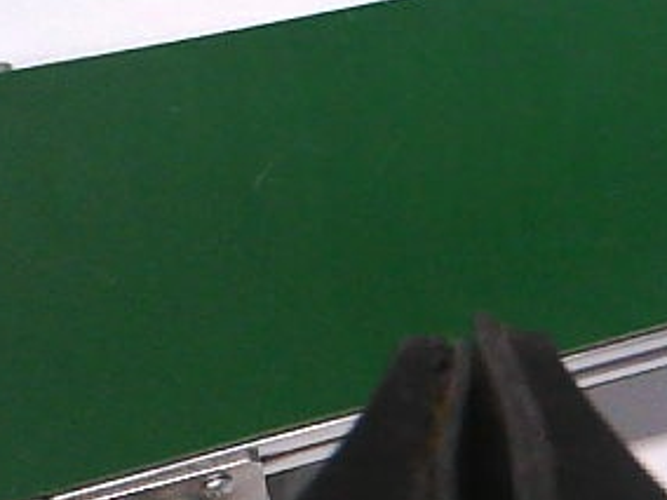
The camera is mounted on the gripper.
The z-distance from the camera to the spot at <578, 120> is 36.0 centimeters.
In this image, the depth of the spot at <461, 482> is roughly 10.3 centimeters.
From the viewpoint of this photo, the spot at <524, 266> is 33.3 centimeters away.
Along the camera's viewing axis, the spot at <182, 421> is 31.6 centimeters out.
The range from the camera to the spot at <271, 17> is 49.2 centimeters.
The depth of the spot at <151, 12> exceeds that of the spot at <524, 451> by 40.4 centimeters.
